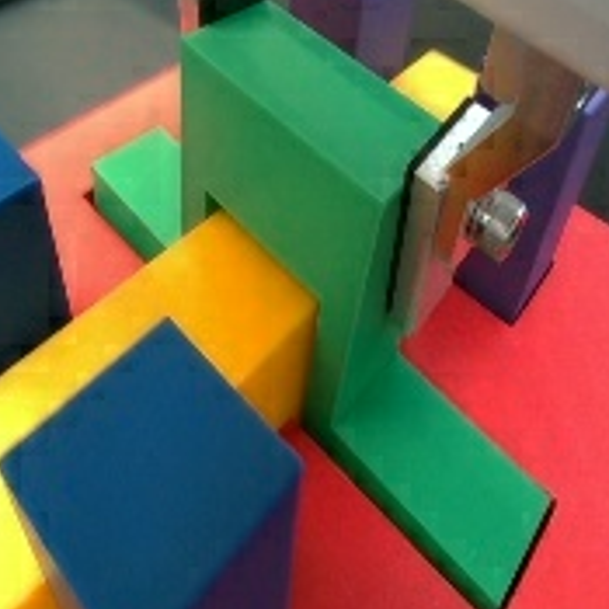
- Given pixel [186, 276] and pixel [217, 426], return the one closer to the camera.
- Pixel [217, 426].
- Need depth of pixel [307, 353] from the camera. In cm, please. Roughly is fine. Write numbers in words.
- Thirteen centimetres.
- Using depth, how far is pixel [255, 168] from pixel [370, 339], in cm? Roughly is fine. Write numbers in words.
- Four centimetres.
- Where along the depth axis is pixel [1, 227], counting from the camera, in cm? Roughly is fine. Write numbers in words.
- Ten centimetres.
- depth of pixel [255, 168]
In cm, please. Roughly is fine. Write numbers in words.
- Twelve centimetres.
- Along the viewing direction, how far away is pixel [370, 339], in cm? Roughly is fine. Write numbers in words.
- Thirteen centimetres.
